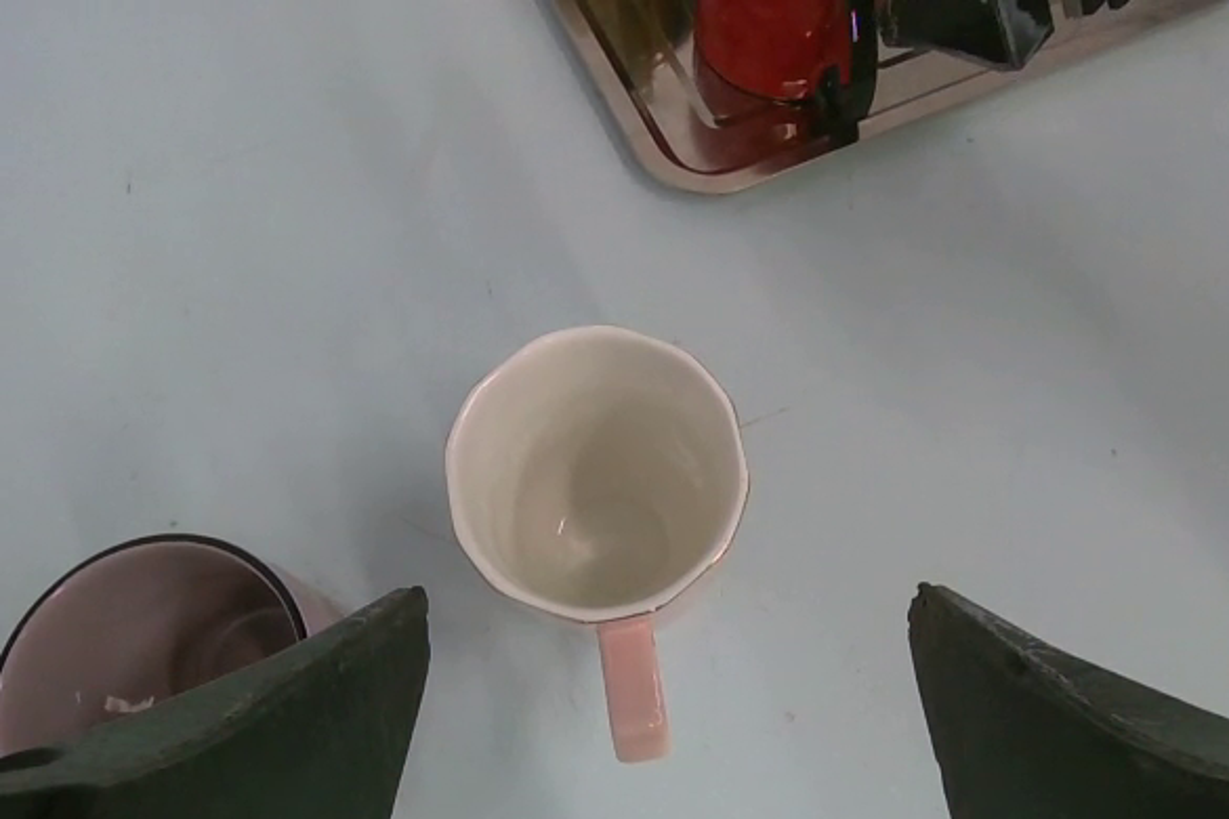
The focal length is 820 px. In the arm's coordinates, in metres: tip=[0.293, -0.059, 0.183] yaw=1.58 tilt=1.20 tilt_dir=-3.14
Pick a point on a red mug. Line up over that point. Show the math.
Red mug: at (782, 51)
Going straight down, the gripper lands at: (671, 697)
Offset right in the picture ≈ 0.051 m
Offset up in the picture ≈ 0.284 m
Picture right, in the arm's axes = (cos(yaw), sin(yaw)) = (cos(1.58), sin(1.58)) = (-0.009, 1.000)
Picture up, in the arm's axes = (-sin(yaw), cos(yaw)) = (-1.000, -0.009)
Move = offset right × picture right + offset up × picture up = 0.051 × (-0.009, 1.000) + 0.284 × (-1.000, -0.009) = (-0.284, 0.048) m
Target = tip + move = (0.293, -0.059) + (-0.284, 0.048) = (0.009, -0.011) m
Length of the move = √((-0.284)² + 0.048²) = 0.288 m
Lined up before the move (within 0.02 m)? 0.288 ≥ 0.02, so no
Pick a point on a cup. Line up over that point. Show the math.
Cup: at (595, 463)
Going straight down, the gripper lands at: (671, 697)
Offset right in the picture ≈ -0.027 m
Offset up in the picture ≈ 0.081 m
Picture right, in the arm's axes = (cos(yaw), sin(yaw)) = (cos(1.58), sin(1.58)) = (-0.009, 1.000)
Picture up, in the arm's axes = (-sin(yaw), cos(yaw)) = (-1.000, -0.009)
Move = offset right × picture right + offset up × picture up = -0.027 × (-0.009, 1.000) + 0.081 × (-1.000, -0.009) = (-0.081, -0.028) m
Target = tip + move = (0.293, -0.059) + (-0.081, -0.028) = (0.212, -0.087) m
Length of the move = √((-0.081)² + (-0.028)²) = 0.086 m
Lined up before the move (within 0.02 m)? 0.086 ≥ 0.02, so no
